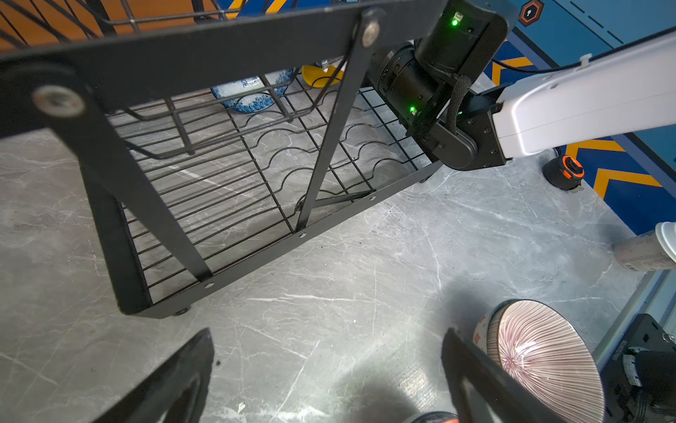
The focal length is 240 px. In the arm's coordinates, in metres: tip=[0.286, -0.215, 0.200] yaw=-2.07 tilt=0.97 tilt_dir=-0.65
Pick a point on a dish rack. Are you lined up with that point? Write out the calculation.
Dish rack: pixel (212, 187)
Going straight down, the gripper lands at: (289, 343)
Gap right in the image ≈ -0.112 m
Gap up in the image ≈ 0.168 m
Image right, in the arm's axes = (cos(yaw), sin(yaw)) = (cos(-2.07), sin(-2.07)) = (-0.479, -0.878)
Image up, in the arm's axes = (-sin(yaw), cos(yaw)) = (0.878, -0.479)
Move = gap right × image right + gap up × image up = -0.112 × (-0.479, -0.878) + 0.168 × (0.878, -0.479) = (0.201, 0.018) m
New position = tip + move = (0.286, -0.215) + (0.201, 0.018) = (0.487, -0.197) m
Length of the move = √(0.201² + 0.018²) = 0.202 m
Lined up (within 0.02 m)? 0.202 ≥ 0.02, so no
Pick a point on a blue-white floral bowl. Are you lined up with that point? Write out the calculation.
Blue-white floral bowl: pixel (257, 102)
Going straight down, the gripper lands at: (289, 343)
Gap right in the image ≈ -0.073 m
Gap up in the image ≈ 0.302 m
Image right, in the arm's axes = (cos(yaw), sin(yaw)) = (cos(-2.07), sin(-2.07)) = (-0.479, -0.878)
Image up, in the arm's axes = (-sin(yaw), cos(yaw)) = (0.878, -0.479)
Move = gap right × image right + gap up × image up = -0.073 × (-0.479, -0.878) + 0.302 × (0.878, -0.479) = (0.300, -0.081) m
New position = tip + move = (0.286, -0.215) + (0.300, -0.081) = (0.586, -0.296) m
Length of the move = √(0.300² + (-0.081)²) = 0.311 m
Lined up (within 0.02 m)? 0.311 ≥ 0.02, so no
